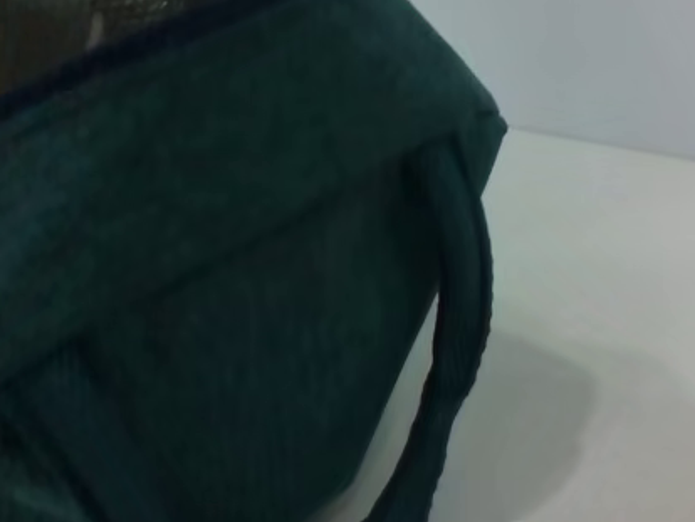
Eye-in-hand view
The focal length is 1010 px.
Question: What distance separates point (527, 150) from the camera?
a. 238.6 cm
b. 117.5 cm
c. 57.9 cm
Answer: c.

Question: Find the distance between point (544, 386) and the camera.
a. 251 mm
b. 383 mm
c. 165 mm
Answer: b.

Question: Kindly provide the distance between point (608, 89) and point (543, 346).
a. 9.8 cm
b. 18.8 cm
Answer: b.

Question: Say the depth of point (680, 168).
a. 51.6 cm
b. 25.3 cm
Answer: a.

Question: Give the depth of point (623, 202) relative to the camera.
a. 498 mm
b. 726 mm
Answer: a.

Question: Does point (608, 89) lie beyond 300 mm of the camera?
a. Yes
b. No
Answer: a.

